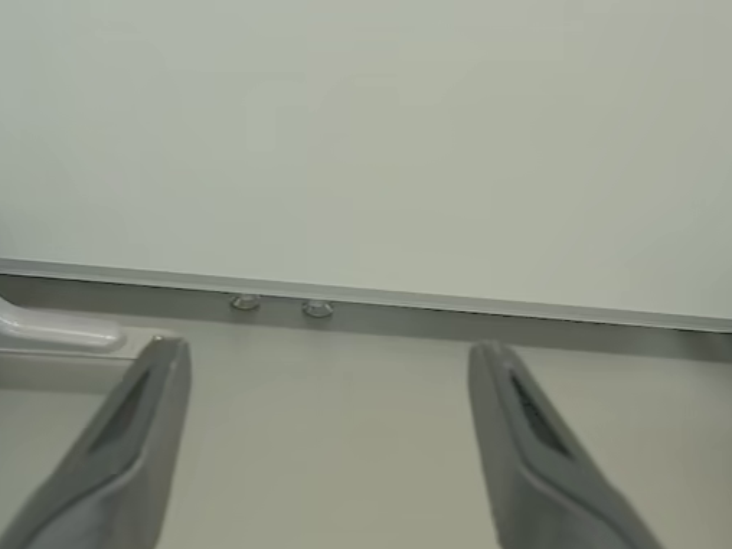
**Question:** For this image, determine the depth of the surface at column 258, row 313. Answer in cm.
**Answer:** Around 85.6 centimeters.

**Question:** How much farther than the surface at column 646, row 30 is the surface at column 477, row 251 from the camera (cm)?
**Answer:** The surface at column 477, row 251 is farther by 11.5 centimeters.

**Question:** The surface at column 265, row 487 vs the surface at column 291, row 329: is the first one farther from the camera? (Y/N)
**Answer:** N.

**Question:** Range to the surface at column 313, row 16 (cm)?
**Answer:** I'd say 62.5 centimeters.

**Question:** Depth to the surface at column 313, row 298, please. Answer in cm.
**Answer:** That's 79.4 centimeters.

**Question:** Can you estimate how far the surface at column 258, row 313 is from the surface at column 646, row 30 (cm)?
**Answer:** About 50.2 centimeters apart.

